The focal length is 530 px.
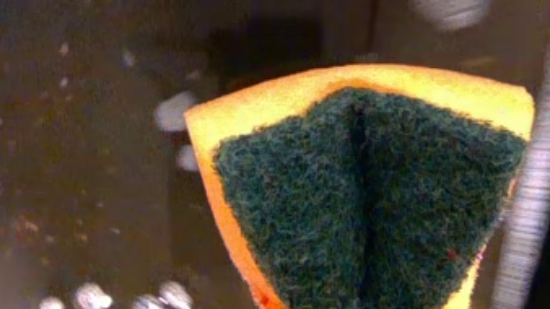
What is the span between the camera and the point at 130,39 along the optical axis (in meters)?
0.139

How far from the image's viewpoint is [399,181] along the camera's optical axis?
0.086m

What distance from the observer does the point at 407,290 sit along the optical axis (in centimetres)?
8.7

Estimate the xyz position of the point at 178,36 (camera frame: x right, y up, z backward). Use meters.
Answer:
(-0.024, 0.030, -0.139)

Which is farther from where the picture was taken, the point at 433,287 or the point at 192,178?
the point at 192,178

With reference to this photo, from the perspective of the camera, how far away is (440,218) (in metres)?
0.085

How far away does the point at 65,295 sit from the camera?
0.152 m

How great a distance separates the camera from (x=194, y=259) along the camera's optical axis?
0.151 metres

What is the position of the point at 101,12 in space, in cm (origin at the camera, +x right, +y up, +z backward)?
(-4.2, 3.5, -13.8)

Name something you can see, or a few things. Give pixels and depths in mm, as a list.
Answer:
- rectangular tray (31,171): 145 mm

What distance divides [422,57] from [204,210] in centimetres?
7.2

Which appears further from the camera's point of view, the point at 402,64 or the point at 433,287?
the point at 402,64

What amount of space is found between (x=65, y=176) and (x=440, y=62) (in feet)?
0.339

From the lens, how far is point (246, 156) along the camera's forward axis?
8.7 cm

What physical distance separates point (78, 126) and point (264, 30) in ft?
0.174

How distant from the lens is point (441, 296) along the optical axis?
0.282 ft
